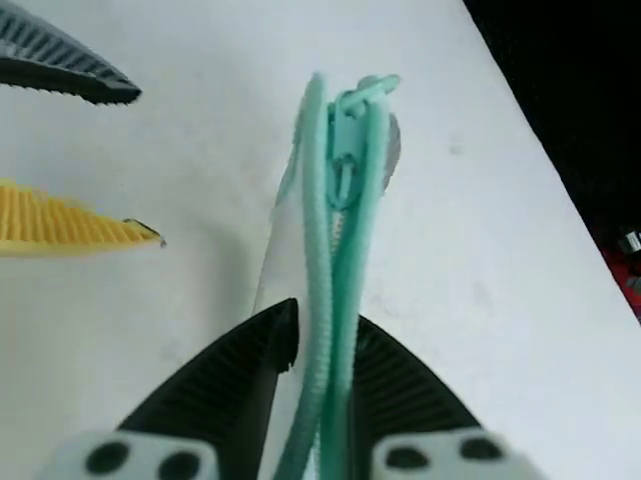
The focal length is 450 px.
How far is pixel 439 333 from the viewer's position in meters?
0.384

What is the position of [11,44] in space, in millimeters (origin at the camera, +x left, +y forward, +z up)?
(106, 150, 66)

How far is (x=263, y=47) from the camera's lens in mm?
359

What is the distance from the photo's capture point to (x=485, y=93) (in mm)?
445

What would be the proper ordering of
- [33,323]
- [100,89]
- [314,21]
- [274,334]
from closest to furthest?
1. [274,334]
2. [100,89]
3. [33,323]
4. [314,21]

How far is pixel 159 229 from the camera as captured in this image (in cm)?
30.5

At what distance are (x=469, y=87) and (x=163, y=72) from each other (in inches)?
11.00

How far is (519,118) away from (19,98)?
16.76 inches

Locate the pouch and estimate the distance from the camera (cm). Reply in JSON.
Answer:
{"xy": [337, 200], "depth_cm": 12.6}

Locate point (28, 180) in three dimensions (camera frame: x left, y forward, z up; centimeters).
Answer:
(18.5, 27.8, 3.7)

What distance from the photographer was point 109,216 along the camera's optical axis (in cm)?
29.3

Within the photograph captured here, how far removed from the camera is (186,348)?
0.299m

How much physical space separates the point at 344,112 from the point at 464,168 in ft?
1.052

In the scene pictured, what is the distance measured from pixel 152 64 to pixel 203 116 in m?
0.049

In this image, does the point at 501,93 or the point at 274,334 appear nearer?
the point at 274,334

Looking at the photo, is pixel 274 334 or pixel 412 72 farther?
pixel 412 72

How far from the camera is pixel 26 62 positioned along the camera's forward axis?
0.154 metres

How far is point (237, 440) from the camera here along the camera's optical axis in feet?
0.280
